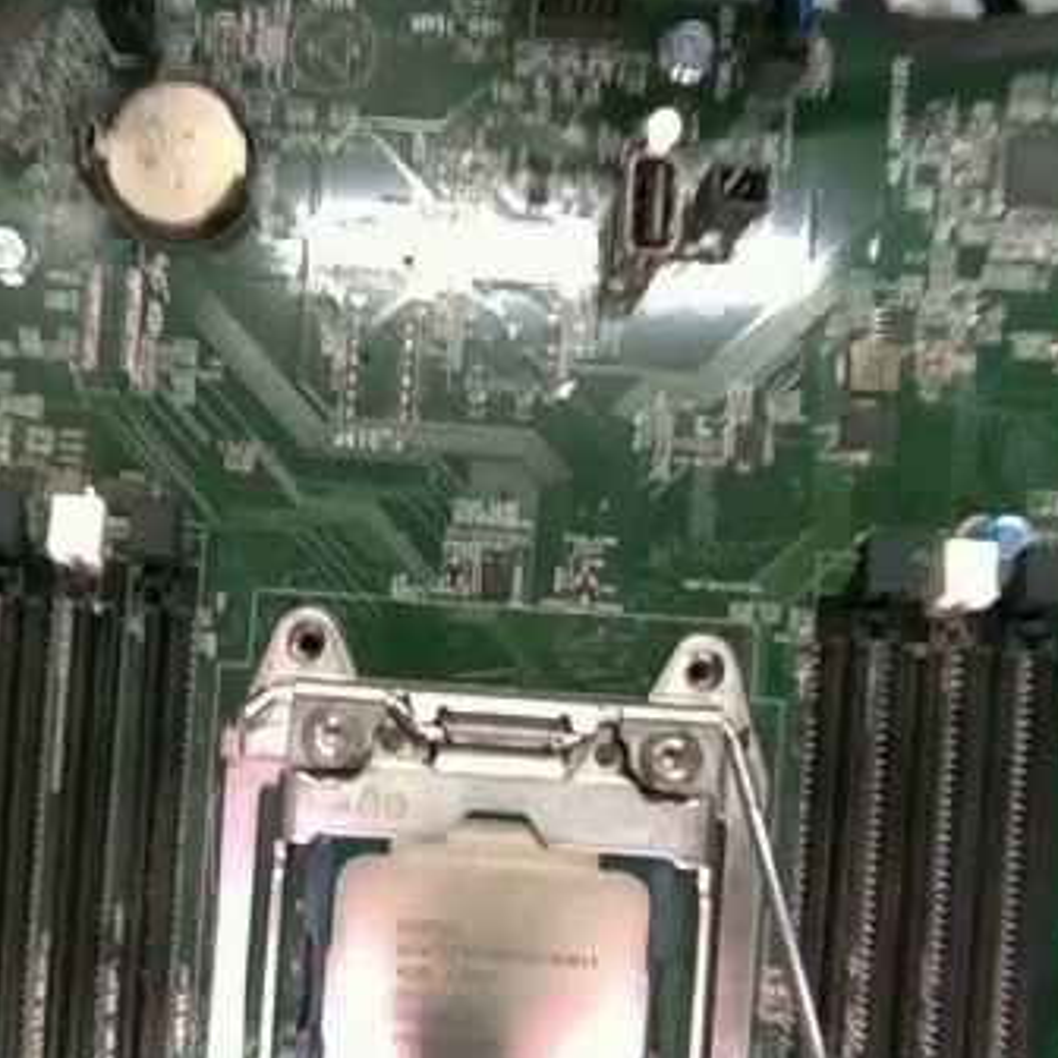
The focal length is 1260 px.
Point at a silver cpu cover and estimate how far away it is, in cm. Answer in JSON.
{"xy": [505, 823], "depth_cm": 16.9}
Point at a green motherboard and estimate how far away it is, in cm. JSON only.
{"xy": [618, 325], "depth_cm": 17.7}
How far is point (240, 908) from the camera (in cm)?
17.3
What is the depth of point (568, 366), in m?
0.177
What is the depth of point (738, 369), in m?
0.177
